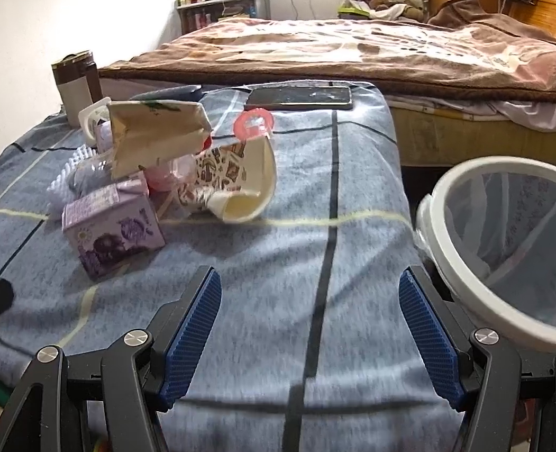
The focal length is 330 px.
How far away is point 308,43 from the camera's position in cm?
114.9

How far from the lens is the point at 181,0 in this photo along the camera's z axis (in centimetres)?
217.3

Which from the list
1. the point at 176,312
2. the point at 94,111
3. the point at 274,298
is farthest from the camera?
the point at 94,111

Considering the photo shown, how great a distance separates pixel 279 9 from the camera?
96.85 inches

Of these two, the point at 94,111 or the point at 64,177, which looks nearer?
the point at 64,177

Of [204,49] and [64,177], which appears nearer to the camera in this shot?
[64,177]

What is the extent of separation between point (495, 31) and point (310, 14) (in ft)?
5.765

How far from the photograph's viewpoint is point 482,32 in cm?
124.8

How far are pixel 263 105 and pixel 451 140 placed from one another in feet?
1.829

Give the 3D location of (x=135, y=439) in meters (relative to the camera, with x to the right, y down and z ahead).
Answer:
(-0.028, 0.042, 0.049)

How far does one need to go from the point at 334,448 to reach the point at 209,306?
81 mm

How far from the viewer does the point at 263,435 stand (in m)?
0.120

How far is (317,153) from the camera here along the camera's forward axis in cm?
32.9

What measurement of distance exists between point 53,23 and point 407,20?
221.1 cm

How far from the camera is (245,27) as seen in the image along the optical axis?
1.631 m

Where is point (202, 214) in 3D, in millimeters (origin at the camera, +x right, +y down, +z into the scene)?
(-65, -9, 277)

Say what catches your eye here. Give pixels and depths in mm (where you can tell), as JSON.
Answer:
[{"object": "purple milk carton", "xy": [114, 229], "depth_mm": 220}, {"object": "patterned paper cup", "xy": [236, 179], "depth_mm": 267}, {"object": "white-rimmed mesh bin", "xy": [543, 242]}, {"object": "tan paper bag", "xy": [156, 136], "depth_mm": 248}]

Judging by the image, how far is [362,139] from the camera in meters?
0.328
